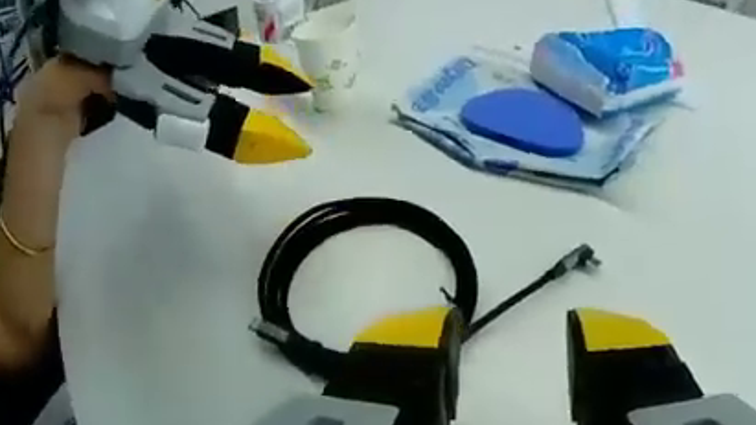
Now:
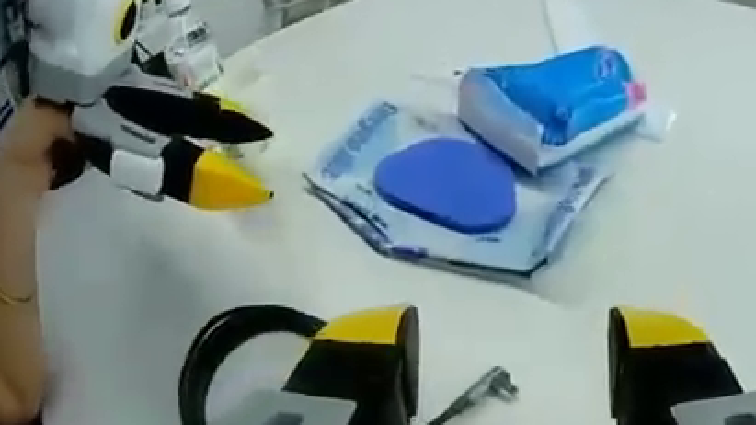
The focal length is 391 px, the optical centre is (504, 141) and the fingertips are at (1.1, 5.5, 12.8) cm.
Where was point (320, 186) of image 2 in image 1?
[411, 116]
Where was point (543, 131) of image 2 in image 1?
[608, 82]
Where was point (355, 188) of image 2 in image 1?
[443, 119]
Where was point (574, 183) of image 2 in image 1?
[629, 127]
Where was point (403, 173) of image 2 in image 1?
[487, 111]
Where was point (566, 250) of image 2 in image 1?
[627, 173]
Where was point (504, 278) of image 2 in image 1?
[580, 187]
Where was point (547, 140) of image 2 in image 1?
[611, 89]
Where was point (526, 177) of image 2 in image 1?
[592, 120]
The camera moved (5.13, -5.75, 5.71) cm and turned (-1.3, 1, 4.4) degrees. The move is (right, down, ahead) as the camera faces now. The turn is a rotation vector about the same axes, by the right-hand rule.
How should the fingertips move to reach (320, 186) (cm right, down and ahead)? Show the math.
Match in image 1: (411, 116)
Lens distortion: too large to triangulate
Depth by eye ≈ 27.9 cm
Right of the camera ≈ -14.3 cm
Down from the camera ≈ 3.5 cm
From the fingertips = (right, down, depth) - fingertips = (-14.3, 3.5, 27.9) - (1.1, 5.5, 12.8) = (-15.4, -2.0, 15.1) cm
If I closed now, would that point be between the fingertips? no
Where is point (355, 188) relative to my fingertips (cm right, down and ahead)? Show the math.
Match in image 1: (443, 119)
Lens distortion: too large to triangulate
Depth by eye ≈ 28.0 cm
Right of the camera ≈ -11.2 cm
Down from the camera ≈ 3.6 cm
From the fingertips = (right, down, depth) - fingertips = (-11.2, 3.6, 28.0) - (1.1, 5.5, 12.8) = (-12.3, -1.9, 15.2) cm
If I closed now, would that point be between the fingertips? no
